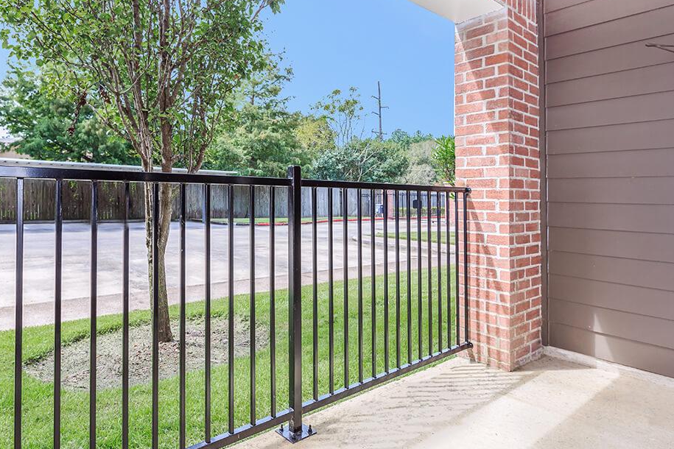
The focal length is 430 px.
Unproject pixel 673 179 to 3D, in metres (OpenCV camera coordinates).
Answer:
(1.66, -0.22, 2.08)

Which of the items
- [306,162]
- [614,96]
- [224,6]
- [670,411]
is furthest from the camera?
[306,162]

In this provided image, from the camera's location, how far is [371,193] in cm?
188

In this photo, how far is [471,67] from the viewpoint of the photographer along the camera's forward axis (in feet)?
7.92

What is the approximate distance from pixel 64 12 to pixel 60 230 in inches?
78.8

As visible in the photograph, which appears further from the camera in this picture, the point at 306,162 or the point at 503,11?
the point at 306,162

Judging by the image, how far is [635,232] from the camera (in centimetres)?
222

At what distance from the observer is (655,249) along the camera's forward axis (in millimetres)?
2163

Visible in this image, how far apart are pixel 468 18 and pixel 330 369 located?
204 centimetres

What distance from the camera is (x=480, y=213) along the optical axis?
239 centimetres

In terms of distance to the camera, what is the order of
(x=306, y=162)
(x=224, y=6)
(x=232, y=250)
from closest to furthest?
1. (x=232, y=250)
2. (x=224, y=6)
3. (x=306, y=162)

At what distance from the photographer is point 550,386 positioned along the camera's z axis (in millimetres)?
2147

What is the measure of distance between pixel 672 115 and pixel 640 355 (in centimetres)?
123

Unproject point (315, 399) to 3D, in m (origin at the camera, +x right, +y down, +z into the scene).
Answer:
(-0.09, 0.71, 1.75)

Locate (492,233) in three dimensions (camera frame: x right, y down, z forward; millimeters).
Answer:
(854, 49, 2343)

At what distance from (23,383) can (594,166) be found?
10.7 ft

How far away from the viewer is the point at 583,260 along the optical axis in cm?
242

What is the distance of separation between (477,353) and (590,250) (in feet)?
2.82

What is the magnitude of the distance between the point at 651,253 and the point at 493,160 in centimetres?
91

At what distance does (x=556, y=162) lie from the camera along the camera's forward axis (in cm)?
250

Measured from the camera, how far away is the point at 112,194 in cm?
726

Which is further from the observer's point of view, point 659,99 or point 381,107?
point 381,107
